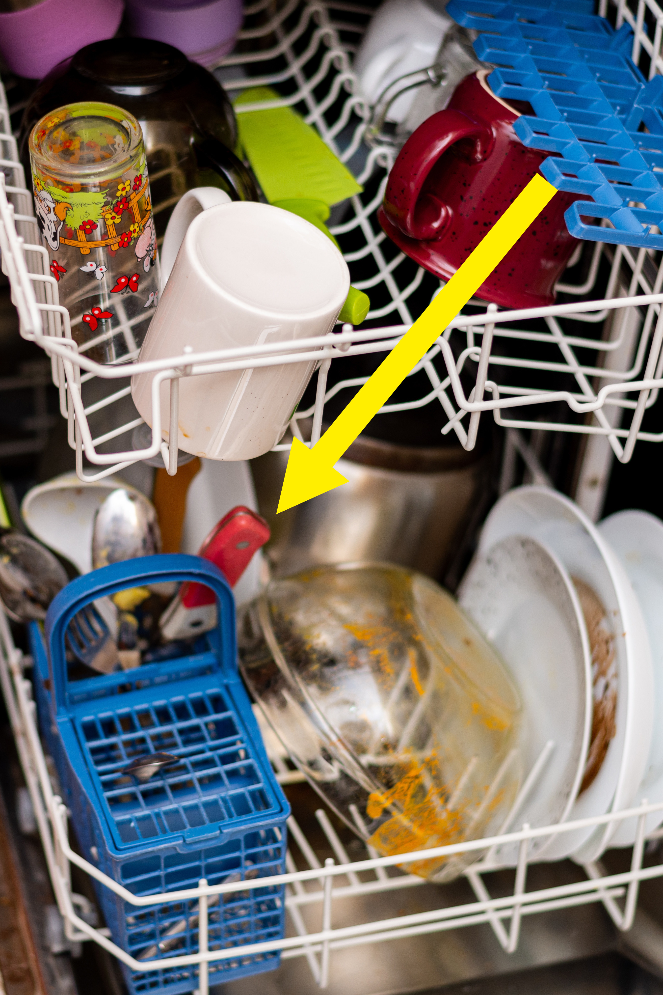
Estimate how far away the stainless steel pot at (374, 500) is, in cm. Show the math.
Edges: (256, 488), (487, 494)
Physical size ≈ 14.2 cm
Size in the image = √((487 − 256)² + (494 − 488)²) = 231 px
Focal length ≈ 2470 px
Depth = focal length × physical size ÷ size in the image = 2470 × 14.2 ÷ 231 = 151.8 cm
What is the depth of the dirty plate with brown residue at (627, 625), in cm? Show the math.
Edges: (498, 500), (611, 838)
Physical size ≈ 19.4 cm
Size in the image = √((611 − 498)² + (838 − 500)²) = 356 px
Depth = focal length × physical size ÷ size in the image = 2470 × 19.4 ÷ 356 = 134.6 cm
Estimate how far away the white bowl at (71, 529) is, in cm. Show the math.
Edges: (139, 491), (81, 574)
Physical size ≈ 5.9 cm
Size in the image = √((139 − 81)² + (574 − 491)²) = 101 px
Depth = focal length × physical size ÷ size in the image = 2470 × 5.9 ÷ 101 = 144.3 cm
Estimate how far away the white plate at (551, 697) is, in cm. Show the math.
Edges: (506, 537), (558, 823)
Physical size ≈ 16.5 cm
Size in the image = √((558 − 506)² + (823 − 537)²) = 291 px
Depth = focal length × physical size ÷ size in the image = 2470 × 16.5 ÷ 291 = 140.1 cm
